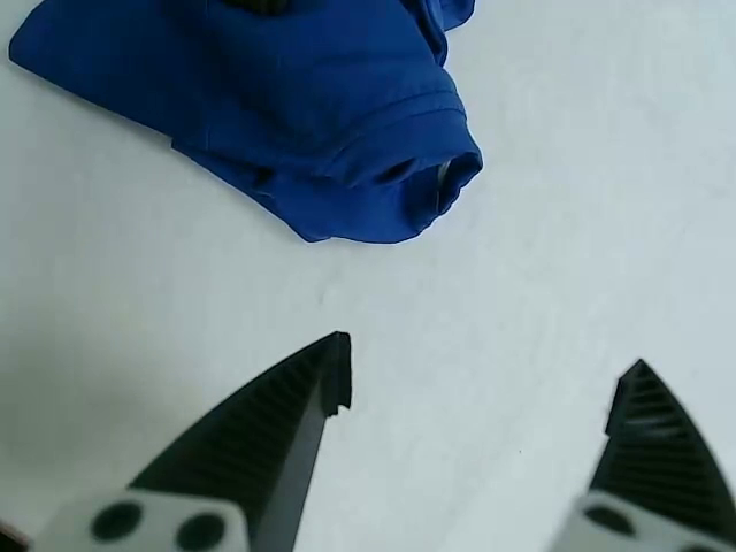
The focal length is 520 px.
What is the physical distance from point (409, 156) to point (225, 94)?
0.294 feet

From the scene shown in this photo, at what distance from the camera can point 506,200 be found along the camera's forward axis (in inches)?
11.00

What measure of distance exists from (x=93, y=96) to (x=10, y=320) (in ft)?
0.363

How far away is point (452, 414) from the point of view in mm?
275

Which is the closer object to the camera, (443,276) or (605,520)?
(605,520)

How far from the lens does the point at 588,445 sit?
0.287 metres

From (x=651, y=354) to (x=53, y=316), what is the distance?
1.019ft

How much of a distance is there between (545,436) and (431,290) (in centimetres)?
10.2

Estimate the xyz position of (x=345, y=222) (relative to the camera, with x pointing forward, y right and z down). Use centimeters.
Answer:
(24.9, -1.7, -2.6)

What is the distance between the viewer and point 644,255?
0.960ft

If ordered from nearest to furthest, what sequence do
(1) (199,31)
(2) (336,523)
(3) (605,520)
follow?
(3) (605,520) → (1) (199,31) → (2) (336,523)

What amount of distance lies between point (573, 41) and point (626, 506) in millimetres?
274

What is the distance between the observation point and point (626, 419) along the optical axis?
10.0 cm

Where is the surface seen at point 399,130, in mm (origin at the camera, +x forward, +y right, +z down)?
(202, 7, -57)

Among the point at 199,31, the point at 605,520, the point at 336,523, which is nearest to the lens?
the point at 605,520

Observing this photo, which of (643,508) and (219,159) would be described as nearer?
(643,508)

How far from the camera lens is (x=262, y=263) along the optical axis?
0.259m

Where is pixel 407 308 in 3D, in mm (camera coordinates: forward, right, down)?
(271, 14, 17)

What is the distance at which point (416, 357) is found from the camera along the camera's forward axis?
0.272 m

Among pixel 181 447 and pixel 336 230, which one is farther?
pixel 336 230

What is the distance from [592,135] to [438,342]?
14.3cm

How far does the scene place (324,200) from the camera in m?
0.243

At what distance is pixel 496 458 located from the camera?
27.9 cm
